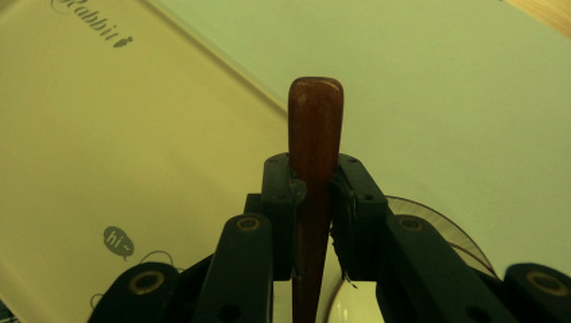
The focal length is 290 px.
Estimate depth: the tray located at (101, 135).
10.7 inches
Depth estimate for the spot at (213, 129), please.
10.6 inches
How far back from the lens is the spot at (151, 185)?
10.3 inches
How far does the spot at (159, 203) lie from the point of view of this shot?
10.1 inches
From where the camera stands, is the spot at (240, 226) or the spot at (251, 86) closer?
The spot at (240, 226)
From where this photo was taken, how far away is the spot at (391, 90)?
11.0 inches
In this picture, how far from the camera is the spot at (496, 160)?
10.3 inches
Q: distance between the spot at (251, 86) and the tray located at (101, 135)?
5.8 inches
